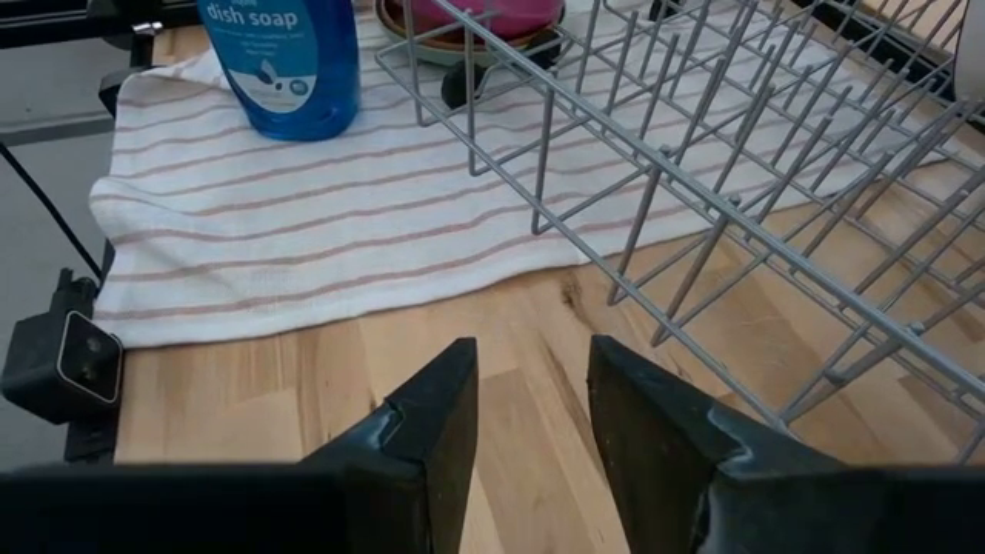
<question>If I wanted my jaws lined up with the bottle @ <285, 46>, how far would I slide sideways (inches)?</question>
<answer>The TCP must translate sideways to align with the bottle @ <285, 46>, by 6.2 in left.</answer>
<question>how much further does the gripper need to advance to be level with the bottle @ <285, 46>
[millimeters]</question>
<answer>Along where the gripper points, the separation between its tips and the bottle @ <285, 46> is 287 mm.</answer>
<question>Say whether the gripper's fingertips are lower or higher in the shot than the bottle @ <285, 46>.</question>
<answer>The gripper's fingertips are lower in the shot.</answer>
